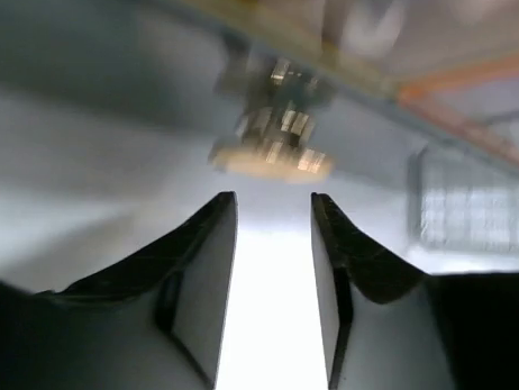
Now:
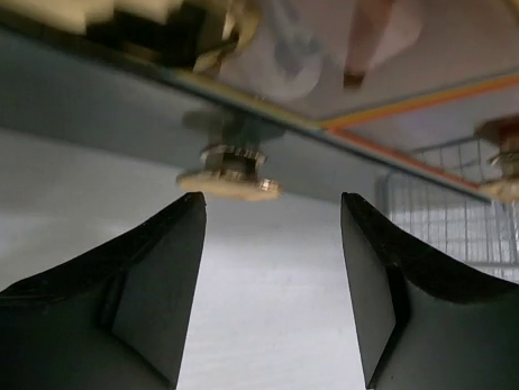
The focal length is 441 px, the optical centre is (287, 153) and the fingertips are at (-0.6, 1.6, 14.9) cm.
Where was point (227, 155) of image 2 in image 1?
[271, 121]
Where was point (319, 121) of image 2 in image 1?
[395, 79]
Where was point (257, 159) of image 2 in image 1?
[305, 126]
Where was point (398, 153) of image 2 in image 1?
[466, 123]
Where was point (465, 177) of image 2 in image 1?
out of view
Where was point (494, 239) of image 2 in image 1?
out of view
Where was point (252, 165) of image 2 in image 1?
[296, 137]
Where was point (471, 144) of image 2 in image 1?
out of view
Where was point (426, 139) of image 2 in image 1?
[501, 108]
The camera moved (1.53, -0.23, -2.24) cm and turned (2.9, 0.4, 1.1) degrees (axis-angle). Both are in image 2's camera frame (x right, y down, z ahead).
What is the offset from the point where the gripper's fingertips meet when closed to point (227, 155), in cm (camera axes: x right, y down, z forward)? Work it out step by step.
Same point in image 1: (271, 121)
Lens distortion: small
Corrected for the turn = (271, 121) rotated by (-2.9, -0.4, -1.1) degrees = (268, 144)
Shift in x = 268 − 227 = 41 px
Pixels from centre = 268 − 287 = -19 px
Depth = (focal length × move right − pixels from centre × move ahead) / shift = (441 × 1.53 − (-19) × (-2.24)) / 41 = (674.73 − 42.56) / 41 = 632.17 / 41 = 15.4 cm
Right of the camera = (x − centre x) × depth / focal length = (227 − 287) × 15.4 / 441 = -2.1 cm
Down from the camera = (y − centre y) × depth / focal length = (155 − 153) × 15.4 / 441 = 0.1 cm
From the fingertips = (right, down, depth) − fingertips = (-2.1, 0.1, 15.4) − (-0.6, 1.6, 14.9) = (-1.5, -1.5, 0.5) cm
Between the fingers? maybe
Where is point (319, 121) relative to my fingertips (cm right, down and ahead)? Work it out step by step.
Same point in image 1: (395, 79)
Lens distortion: small
Corrected for the turn = (395, 79) rotated by (-2.9, -0.4, -1.1) degrees = (390, 100)
Shift in x = 390 − 319 = 71 px
Pixels from centre = 390 − 287 = 103 px
Depth = (focal length × move right − pixels from centre × move ahead) / shift = (441 × 1.53 − 103 × (-2.24)) / 71 = (674.73 − (-230.72)) / 71 = 905.45 / 71 = 12.8 cm
Right of the camera = (x − centre x) × depth / focal length = (319 − 287) × 12.8 / 441 = 0.9 cm
Down from the camera = (y − centre y) × depth / focal length = (121 − 153) × 12.8 / 441 = -0.9 cm
From the fingertips = (right, down, depth) − fingertips = (0.9, -0.9, 12.8) − (-0.6, 1.6, 14.9) = (1.5, -2.5, -2.1) cm
Between the fingers? no
